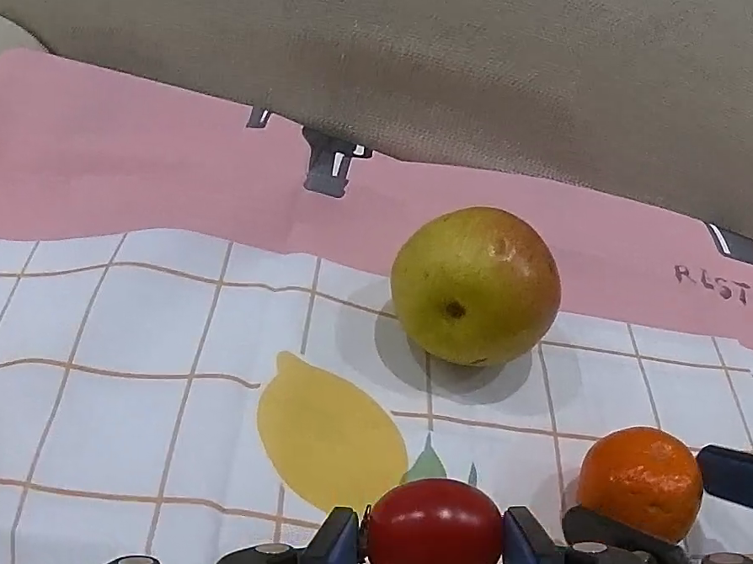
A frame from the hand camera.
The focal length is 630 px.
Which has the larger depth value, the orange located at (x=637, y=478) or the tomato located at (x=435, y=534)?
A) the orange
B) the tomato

A

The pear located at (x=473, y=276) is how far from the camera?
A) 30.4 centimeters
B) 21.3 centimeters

B

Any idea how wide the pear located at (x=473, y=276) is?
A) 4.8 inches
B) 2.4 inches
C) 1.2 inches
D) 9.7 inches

B

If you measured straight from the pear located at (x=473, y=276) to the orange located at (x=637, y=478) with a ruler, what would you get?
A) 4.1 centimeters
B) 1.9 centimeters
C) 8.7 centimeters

C

